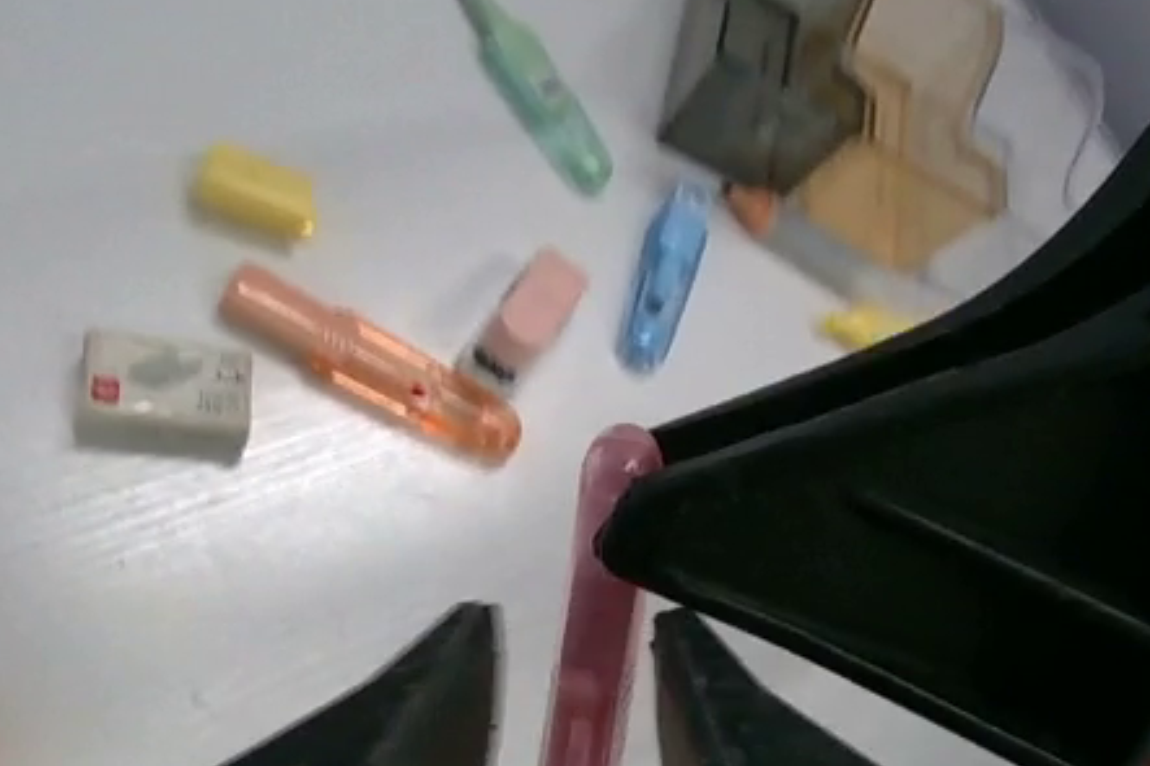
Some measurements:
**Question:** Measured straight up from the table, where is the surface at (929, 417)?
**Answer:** It's 24.9 cm up.

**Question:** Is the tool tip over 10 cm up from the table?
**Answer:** Yes

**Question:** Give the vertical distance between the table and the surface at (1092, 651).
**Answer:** It's 24.6 cm up.

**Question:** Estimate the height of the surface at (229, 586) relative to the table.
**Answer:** It's 0.0 cm up.

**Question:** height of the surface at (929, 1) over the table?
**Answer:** Its height is 5.5 cm.

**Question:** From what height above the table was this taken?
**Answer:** It's 33.9 cm up.

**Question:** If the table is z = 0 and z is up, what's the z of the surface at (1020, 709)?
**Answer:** It's 23.8 cm up.

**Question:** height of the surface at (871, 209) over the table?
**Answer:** Its height is 2.8 cm.

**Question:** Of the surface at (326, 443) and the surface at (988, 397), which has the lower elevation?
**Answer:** The surface at (326, 443) is lower.

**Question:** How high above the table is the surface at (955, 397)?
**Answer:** It's 25.3 cm up.

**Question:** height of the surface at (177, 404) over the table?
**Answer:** It's 1.6 cm up.

